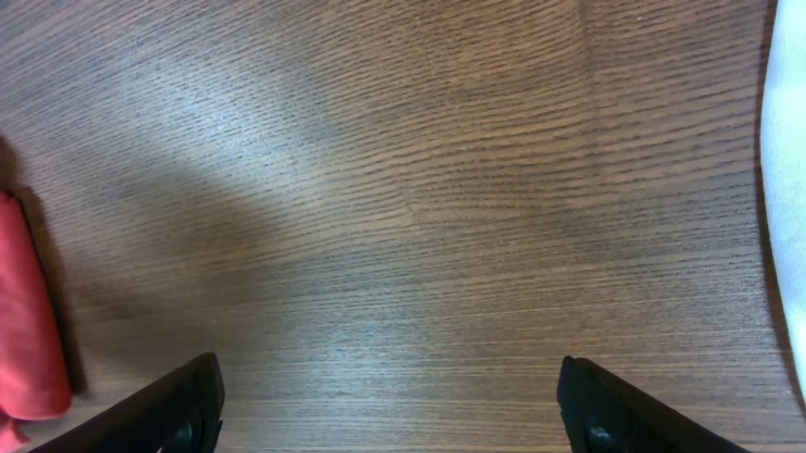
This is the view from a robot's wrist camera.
Operator: From the camera, how far is the white cloth at (x=785, y=88)?
Robot: ~0.128 m
Operator: From the camera, how far is the red cloth at (x=34, y=385)?
Robot: ~0.256 m
Operator: Do we move right or left to line up with the white cloth at (x=785, y=88)?
Robot: right
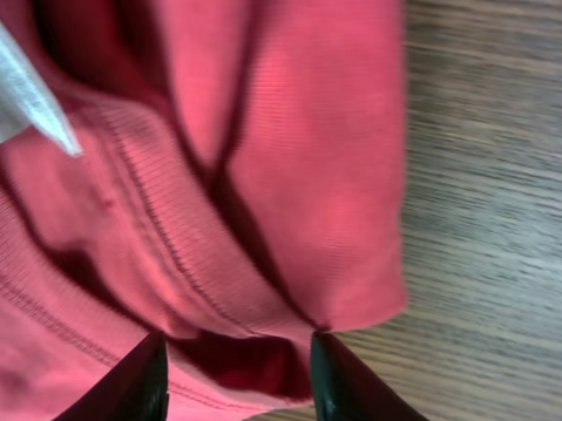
Operator: From the camera, how far is the red cloth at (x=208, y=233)?
Robot: ~0.085 m
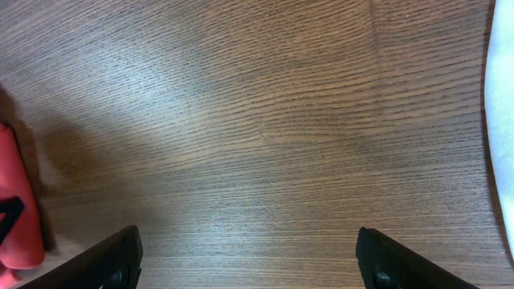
Operator: From the camera, how far is the red cloth at (x=22, y=251)?
Robot: ~0.255 m
